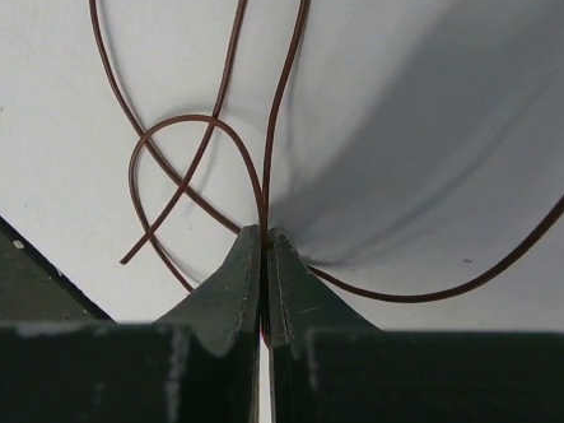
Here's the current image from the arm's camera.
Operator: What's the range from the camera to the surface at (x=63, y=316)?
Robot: 23.5 centimeters.
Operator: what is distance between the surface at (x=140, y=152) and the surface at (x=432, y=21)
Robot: 10.1 centimeters.
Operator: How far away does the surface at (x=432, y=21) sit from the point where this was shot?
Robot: 10.6 centimeters.
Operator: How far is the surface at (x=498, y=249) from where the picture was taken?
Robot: 12.3 centimeters.
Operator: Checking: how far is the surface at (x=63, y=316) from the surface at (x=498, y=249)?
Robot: 19.6 centimeters.
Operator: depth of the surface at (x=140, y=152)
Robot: 16.4 centimeters.
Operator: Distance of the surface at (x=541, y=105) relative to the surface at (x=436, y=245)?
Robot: 4.3 centimeters.
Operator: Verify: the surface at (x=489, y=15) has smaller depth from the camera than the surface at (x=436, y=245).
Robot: Yes.
